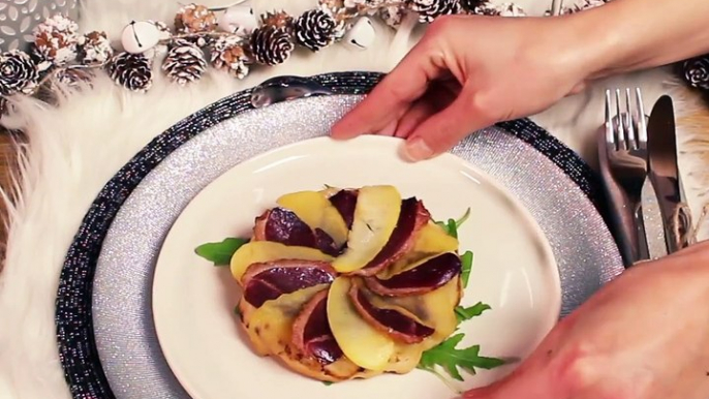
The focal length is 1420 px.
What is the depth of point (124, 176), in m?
0.898
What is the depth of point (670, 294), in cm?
74.2
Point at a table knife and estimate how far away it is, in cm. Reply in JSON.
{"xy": [668, 174], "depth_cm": 89.7}
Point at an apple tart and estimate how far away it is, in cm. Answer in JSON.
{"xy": [348, 282], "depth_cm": 81.8}
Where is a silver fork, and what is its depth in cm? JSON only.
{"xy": [627, 170], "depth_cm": 89.3}
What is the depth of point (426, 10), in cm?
99.2
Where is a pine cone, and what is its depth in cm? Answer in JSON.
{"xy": [56, 40], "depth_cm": 96.0}
